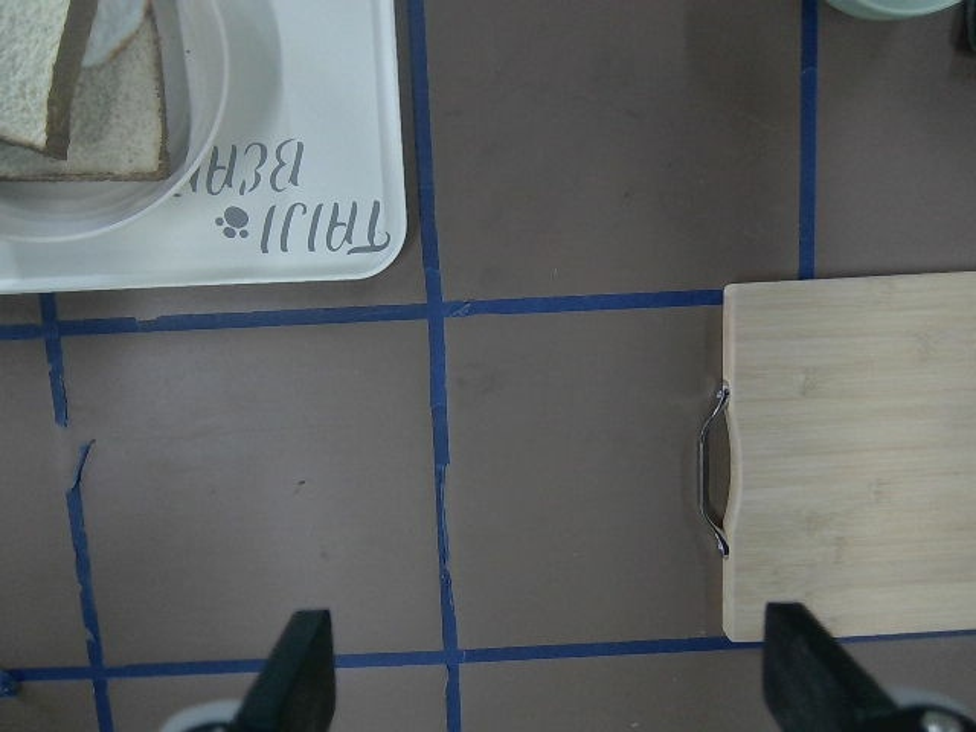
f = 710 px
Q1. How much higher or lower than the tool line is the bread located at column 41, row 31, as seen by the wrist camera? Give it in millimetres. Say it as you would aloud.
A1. Up two hundred fifteen millimetres

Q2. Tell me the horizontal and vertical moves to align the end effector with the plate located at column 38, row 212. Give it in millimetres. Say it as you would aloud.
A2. Left two hundred ninety-five millimetres; up one hundred twenty-eight millimetres

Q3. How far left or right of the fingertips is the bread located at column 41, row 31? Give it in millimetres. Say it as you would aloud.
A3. Left two hundred fifty-one millimetres

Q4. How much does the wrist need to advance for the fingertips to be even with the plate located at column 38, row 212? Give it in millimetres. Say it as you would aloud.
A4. Two hundred ninety-two millimetres

